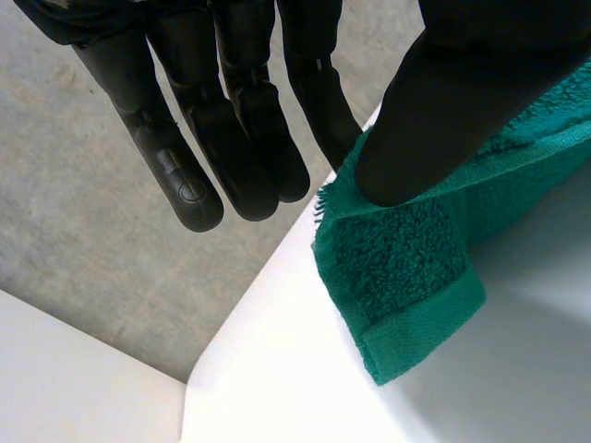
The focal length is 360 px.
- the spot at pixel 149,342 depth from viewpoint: 0.612 metres
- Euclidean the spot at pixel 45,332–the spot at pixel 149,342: 0.153 metres
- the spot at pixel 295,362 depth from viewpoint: 0.338 metres
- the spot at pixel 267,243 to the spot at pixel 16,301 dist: 0.388 metres
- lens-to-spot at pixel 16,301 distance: 0.533 metres
